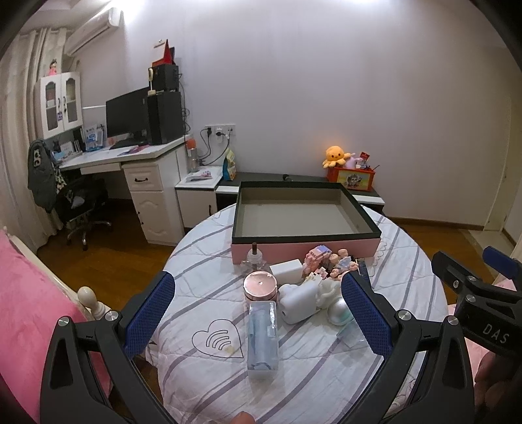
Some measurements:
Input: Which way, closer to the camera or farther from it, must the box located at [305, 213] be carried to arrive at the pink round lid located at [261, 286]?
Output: closer
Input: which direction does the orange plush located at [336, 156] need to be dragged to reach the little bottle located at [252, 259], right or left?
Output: left
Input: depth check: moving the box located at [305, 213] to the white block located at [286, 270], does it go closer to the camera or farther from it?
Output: closer
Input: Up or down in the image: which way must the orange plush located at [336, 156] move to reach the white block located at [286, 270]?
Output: down
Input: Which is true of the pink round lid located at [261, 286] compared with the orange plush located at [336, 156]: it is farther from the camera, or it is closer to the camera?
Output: closer
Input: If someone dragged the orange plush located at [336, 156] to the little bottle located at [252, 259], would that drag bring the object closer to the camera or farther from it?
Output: closer
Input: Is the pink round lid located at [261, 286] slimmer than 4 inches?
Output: yep
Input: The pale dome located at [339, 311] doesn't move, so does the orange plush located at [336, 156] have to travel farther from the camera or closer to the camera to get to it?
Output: closer
